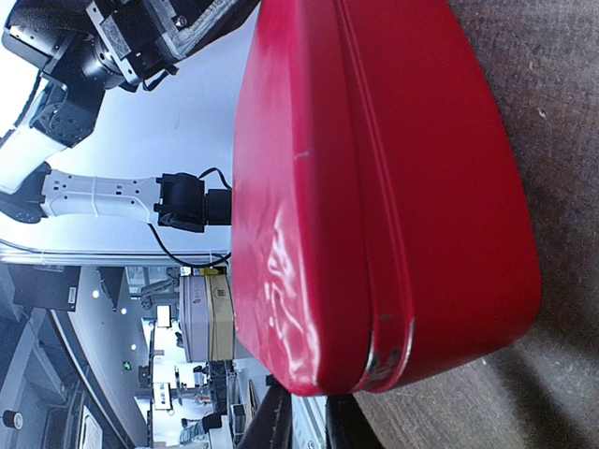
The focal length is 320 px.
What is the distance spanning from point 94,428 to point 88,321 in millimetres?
1486

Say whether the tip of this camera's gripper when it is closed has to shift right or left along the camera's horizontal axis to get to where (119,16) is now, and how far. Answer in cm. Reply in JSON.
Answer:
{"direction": "left", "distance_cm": 10.1}

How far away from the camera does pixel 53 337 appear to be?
9.080ft

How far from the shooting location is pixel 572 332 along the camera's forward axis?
6.2 cm

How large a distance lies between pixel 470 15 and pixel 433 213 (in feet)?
0.295

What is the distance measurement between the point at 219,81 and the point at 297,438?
630 mm

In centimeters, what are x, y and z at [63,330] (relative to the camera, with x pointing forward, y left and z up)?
(287.8, 287.1, -128.9)

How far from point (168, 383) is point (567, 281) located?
12.141 ft

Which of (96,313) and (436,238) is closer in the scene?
(436,238)

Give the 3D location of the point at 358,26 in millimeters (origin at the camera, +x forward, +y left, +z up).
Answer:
(73, -15, 52)

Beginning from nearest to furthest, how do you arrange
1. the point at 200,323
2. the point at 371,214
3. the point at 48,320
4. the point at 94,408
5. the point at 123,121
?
the point at 371,214, the point at 123,121, the point at 200,323, the point at 48,320, the point at 94,408

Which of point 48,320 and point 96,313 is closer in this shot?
point 48,320

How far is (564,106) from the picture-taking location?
0.210 ft

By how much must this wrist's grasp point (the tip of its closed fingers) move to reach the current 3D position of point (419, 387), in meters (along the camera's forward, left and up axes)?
(0.031, -0.050, -0.020)

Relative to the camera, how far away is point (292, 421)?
11.30 inches

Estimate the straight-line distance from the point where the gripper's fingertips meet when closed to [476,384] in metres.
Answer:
0.061

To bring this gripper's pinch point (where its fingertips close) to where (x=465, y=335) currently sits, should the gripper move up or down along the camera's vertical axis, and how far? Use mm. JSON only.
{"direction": "up", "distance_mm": 31}

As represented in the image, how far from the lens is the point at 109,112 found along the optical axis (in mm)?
574

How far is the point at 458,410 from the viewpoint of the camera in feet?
0.327

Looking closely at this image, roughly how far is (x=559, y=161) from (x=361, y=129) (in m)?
0.060

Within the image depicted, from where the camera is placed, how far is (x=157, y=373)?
9.869ft

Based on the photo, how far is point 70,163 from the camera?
23.42 inches

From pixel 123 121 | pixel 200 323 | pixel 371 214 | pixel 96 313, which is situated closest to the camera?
pixel 371 214

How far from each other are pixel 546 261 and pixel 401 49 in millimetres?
72

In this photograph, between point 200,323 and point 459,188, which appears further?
point 200,323

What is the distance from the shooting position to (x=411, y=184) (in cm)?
6.3

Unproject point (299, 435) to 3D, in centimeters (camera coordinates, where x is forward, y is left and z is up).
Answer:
(26.7, 0.4, -21.1)
